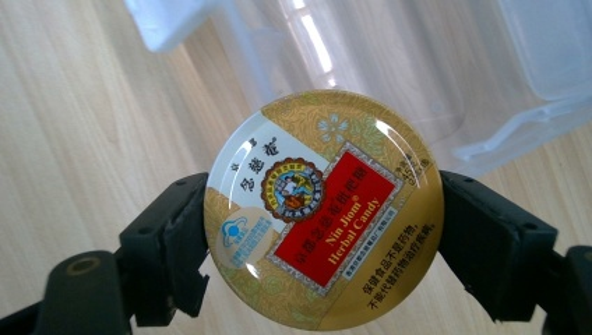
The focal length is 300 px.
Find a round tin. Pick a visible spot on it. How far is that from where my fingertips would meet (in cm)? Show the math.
Where the fingertips would meet: pixel (319, 190), depth: about 11.2 cm
Round tin: pixel (326, 200), depth: about 8.2 cm
Ahead = object depth - fingertip depth = 8.2 - 11.2 = -3.0 cm
Right of the fingertips: about -0.1 cm
Down from the fingertips: about 0.0 cm
Total distance = sqrt(ahead^2 + right^2 + down^2) = sqrt((-3.0)^2 + (-0.1)^2 + 0.0^2) = 3.0 cm
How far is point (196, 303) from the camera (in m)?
0.080
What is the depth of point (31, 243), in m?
0.199
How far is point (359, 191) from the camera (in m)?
0.082
